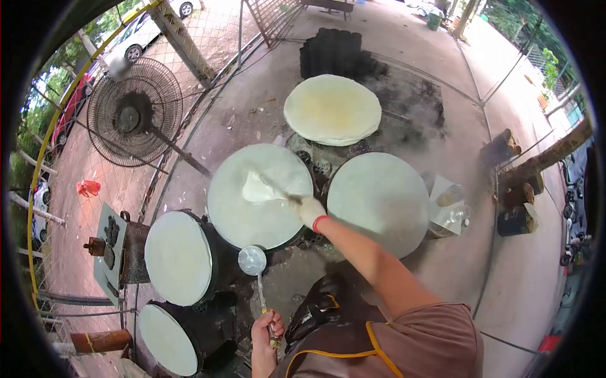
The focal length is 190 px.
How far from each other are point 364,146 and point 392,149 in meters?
0.267

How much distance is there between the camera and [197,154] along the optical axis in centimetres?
178.0

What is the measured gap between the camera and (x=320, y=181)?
1.029 meters

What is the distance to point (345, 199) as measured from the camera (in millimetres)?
647

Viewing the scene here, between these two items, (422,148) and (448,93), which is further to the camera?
(448,93)

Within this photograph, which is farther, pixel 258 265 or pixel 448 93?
pixel 448 93

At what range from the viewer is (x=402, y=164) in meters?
0.669

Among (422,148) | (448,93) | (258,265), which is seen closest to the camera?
(258,265)

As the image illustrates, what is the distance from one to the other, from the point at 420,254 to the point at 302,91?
139.8 cm

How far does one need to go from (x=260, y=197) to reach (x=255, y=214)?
0.197ft

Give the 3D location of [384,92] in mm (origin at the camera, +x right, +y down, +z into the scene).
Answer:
(821, -1021, 1677)

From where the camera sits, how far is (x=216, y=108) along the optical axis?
1922mm

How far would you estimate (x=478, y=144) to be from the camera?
62.08 inches

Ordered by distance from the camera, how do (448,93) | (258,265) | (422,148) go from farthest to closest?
(448,93) > (422,148) > (258,265)

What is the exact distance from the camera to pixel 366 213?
2.041ft

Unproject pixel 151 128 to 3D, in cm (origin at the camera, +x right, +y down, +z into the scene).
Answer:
(-68.0, -28.1, 62.2)

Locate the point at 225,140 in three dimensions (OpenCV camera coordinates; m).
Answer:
(-0.801, -0.517, 1.792)

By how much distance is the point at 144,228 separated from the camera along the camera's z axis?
31.57 inches

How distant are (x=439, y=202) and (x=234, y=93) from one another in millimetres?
2336

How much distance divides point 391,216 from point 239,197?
1.733ft

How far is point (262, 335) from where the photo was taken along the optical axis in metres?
0.333

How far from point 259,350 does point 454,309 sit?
37.9 centimetres

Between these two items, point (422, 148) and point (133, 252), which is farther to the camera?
point (422, 148)
